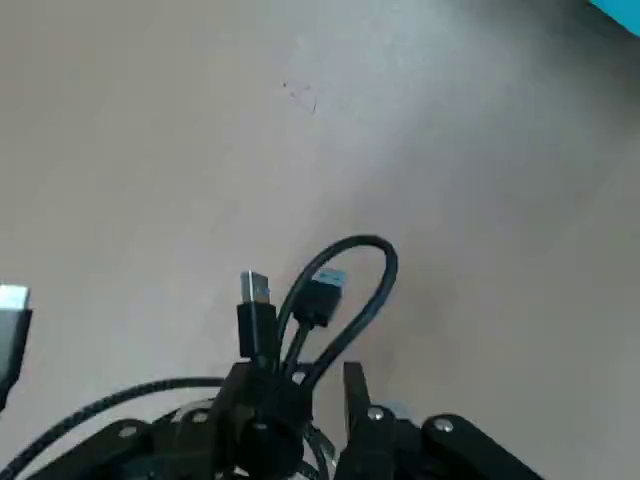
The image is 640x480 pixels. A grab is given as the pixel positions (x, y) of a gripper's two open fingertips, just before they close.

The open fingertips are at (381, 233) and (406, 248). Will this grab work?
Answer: No

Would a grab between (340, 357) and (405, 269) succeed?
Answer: Yes

